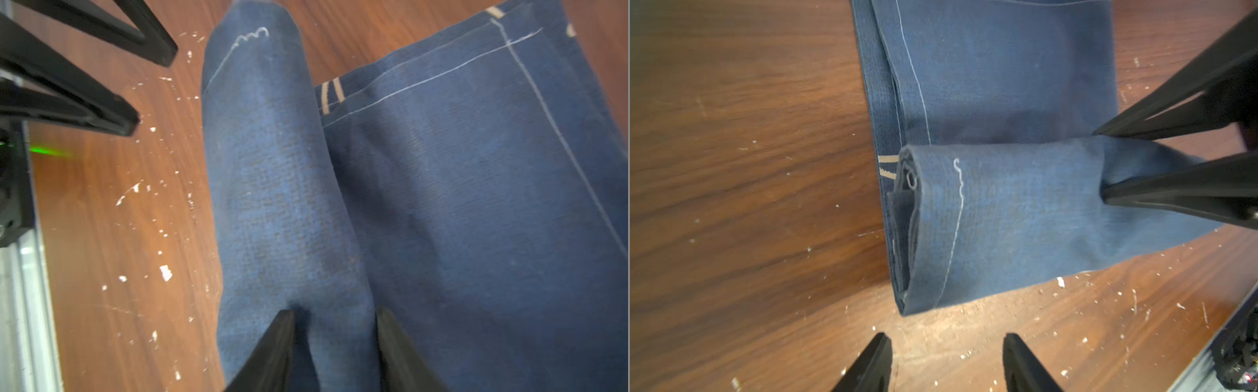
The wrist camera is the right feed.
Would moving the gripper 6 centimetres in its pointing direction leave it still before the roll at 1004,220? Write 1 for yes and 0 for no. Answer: 0
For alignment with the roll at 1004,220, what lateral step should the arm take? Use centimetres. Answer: 3.0 centimetres right or so.
